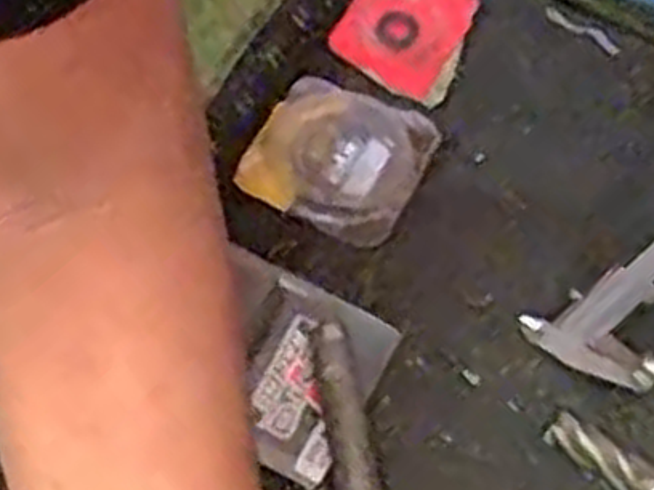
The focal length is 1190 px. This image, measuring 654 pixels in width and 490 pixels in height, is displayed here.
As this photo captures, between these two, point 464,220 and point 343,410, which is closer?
point 343,410

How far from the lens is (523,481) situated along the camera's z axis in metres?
0.592

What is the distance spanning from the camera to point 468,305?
65.0 cm

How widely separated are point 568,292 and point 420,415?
11.2 centimetres

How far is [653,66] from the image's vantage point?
74.3 centimetres

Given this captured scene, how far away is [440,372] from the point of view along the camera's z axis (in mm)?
629

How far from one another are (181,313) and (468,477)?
277 mm

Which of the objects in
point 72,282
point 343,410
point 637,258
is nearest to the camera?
point 72,282

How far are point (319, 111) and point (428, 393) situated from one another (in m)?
0.180

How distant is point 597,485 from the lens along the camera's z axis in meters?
0.594

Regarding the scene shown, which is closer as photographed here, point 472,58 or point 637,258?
point 637,258

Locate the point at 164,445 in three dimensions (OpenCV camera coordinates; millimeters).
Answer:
(-50, 61, 361)

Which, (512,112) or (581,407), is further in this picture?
(512,112)

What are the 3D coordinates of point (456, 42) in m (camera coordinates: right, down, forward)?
(0.078, -0.124, 0.742)

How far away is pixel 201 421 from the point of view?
0.365 m

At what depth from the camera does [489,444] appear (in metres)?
0.605

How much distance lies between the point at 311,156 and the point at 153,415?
348 mm

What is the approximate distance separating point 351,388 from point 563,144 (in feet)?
0.742

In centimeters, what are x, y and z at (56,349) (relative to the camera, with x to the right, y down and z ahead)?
(-8.3, 3.2, 36.0)

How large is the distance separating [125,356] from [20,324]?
3.7cm

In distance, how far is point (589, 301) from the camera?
0.646 meters

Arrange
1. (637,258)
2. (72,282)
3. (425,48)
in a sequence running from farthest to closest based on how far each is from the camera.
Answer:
(425,48)
(637,258)
(72,282)

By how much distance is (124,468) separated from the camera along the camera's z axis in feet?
1.183
